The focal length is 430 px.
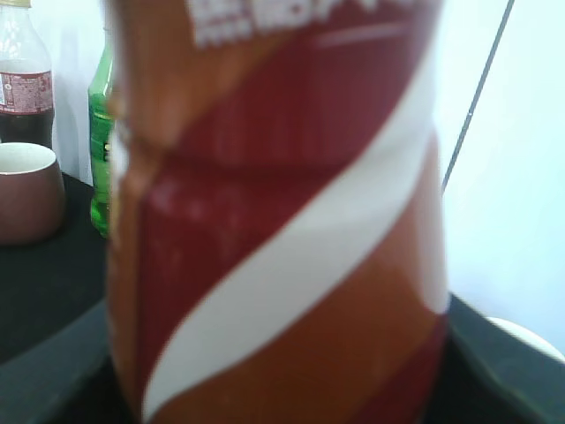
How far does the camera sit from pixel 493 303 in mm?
407

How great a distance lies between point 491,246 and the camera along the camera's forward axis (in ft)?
1.276

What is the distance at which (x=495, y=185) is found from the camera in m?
0.369

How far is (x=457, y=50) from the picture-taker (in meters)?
0.347

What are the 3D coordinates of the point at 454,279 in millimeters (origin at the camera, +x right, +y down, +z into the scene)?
(162, 80, 416)

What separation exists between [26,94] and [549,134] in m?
0.467

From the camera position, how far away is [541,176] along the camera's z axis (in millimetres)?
350

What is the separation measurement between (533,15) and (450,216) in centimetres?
17.2

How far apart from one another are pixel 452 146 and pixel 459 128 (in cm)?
1.6

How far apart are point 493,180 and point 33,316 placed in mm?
387

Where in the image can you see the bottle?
(282,222)

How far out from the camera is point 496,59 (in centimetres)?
33.7

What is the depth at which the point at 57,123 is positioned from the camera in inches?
21.62

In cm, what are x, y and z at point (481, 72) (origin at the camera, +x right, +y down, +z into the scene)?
(15.6, -9.7, 34.5)

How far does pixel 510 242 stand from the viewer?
38.0 cm
